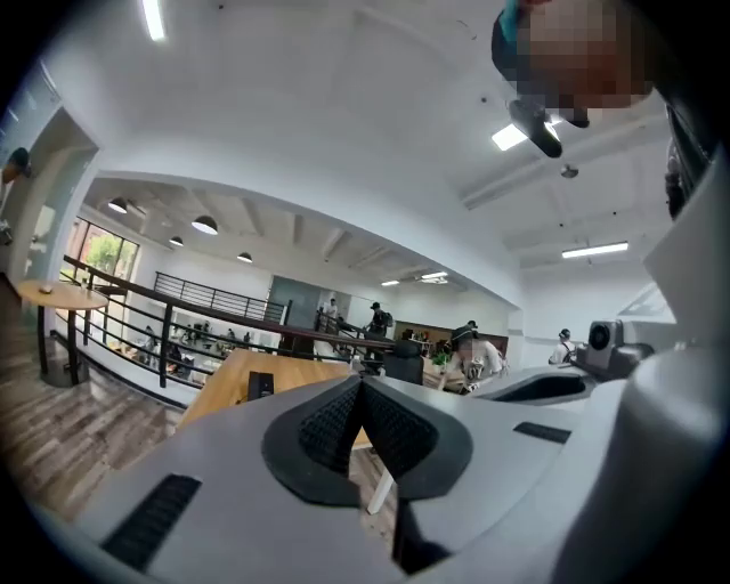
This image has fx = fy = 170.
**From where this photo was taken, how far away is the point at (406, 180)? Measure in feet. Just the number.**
6.9

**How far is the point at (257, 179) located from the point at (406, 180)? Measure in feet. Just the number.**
6.1

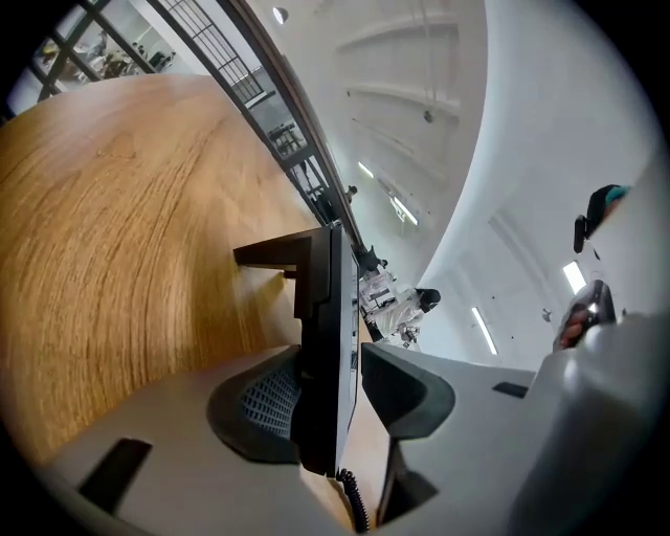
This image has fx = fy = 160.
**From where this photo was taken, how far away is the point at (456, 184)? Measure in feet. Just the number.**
4.1

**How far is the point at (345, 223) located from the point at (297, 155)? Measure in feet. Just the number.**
2.3

